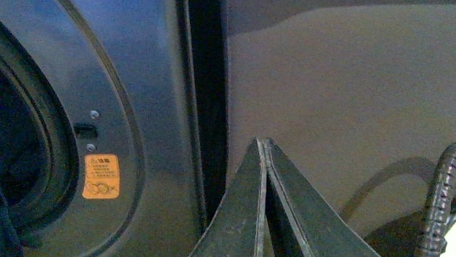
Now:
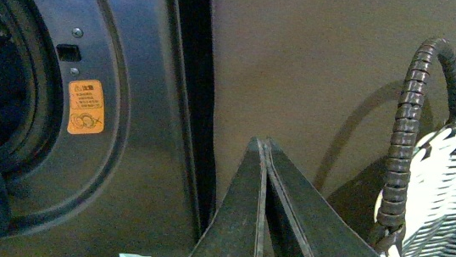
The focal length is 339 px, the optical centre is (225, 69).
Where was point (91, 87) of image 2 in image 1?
[107, 160]
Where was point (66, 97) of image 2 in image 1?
[82, 168]
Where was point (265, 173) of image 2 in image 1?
on the gripper
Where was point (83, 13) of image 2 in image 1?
[100, 98]
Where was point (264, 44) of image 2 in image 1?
[279, 122]
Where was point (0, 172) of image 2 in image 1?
[14, 228]
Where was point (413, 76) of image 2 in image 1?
[434, 201]
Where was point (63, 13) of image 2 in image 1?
[81, 97]
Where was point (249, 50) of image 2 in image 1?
[264, 127]
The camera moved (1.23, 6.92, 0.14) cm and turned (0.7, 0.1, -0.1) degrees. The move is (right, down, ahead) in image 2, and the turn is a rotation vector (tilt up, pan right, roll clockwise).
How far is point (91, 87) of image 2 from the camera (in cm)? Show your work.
Same point in image 1: (107, 160)
Lens distortion: small
Corrected for the turn = (107, 160) rotated by (-0.7, -0.1, 0.1) degrees = (106, 164)
Shift in y = 164 − 87 = 77 px
Pixels from centre = 164 − 69 = 95 px
Depth = (focal length × move down − pixels from centre × move ahead) / shift = (339 × 6.92 − 95 × 0.14) / 77 = (2345.88 − 13.3) / 77 = 2332.58 / 77 = 30.3 cm
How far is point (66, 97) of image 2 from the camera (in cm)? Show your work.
Same point in image 1: (82, 168)
Lens distortion: small
Corrected for the turn = (82, 168) rotated by (-0.7, -0.1, 0.1) degrees = (81, 172)
Shift in y = 172 − 97 = 75 px
Pixels from centre = 172 − 69 = 103 px
Depth = (focal length × move down − pixels from centre × move ahead) / shift = (339 × 6.92 − 103 × 0.14) / 75 = (2345.88 − 14.42) / 75 = 2331.46 / 75 = 31.1 cm
